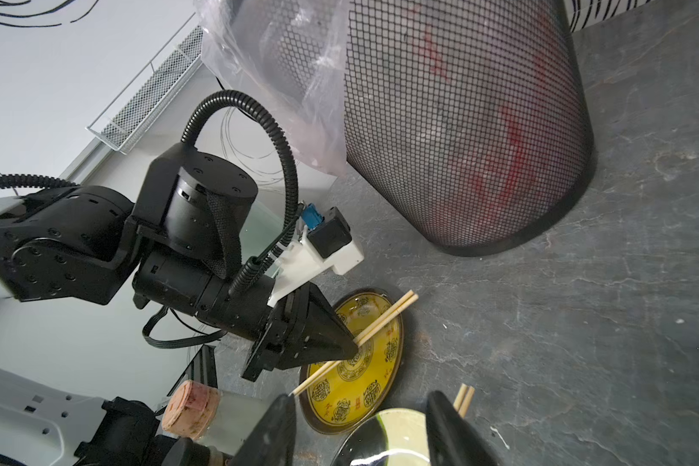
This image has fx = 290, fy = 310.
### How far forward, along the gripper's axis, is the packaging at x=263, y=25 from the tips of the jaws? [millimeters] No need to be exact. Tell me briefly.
Estimated 124 millimetres.

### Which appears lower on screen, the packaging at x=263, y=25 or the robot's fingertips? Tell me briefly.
In the photo, the robot's fingertips appear lower than the packaging at x=263, y=25.

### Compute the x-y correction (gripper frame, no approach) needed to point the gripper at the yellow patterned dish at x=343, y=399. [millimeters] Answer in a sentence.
Move the gripper 18 millimetres left and 180 millimetres down.

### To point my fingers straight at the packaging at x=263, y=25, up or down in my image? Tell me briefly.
In the picture, up.

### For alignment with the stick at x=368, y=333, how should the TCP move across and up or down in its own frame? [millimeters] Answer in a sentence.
Aligning the claw with the stick at x=368, y=333 in the gripper's frame takes 8 millimetres right and 120 millimetres down.

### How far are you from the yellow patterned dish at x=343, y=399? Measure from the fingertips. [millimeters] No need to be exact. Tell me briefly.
225 millimetres in a straight line.

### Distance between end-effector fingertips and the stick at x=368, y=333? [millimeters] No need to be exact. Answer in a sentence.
I estimate 200 millimetres.

